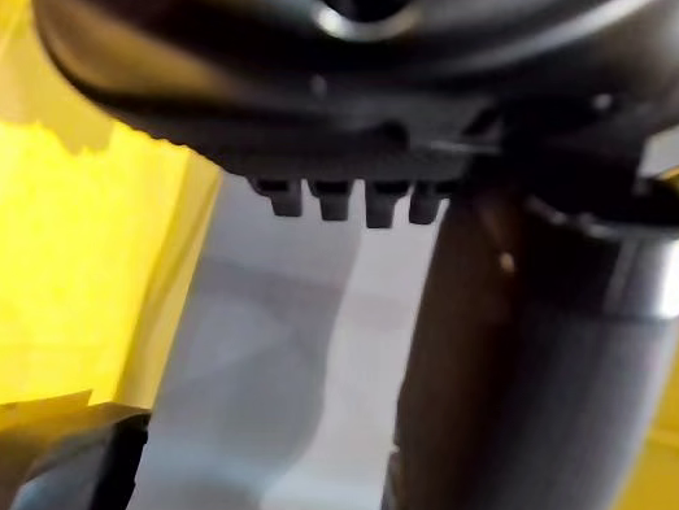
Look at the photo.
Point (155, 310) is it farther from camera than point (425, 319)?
Yes
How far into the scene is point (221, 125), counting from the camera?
I'd say 6cm.
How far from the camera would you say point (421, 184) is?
Looks like 8cm.
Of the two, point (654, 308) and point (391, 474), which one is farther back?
Point (391, 474), I'd say.
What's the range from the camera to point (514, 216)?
5cm or so.
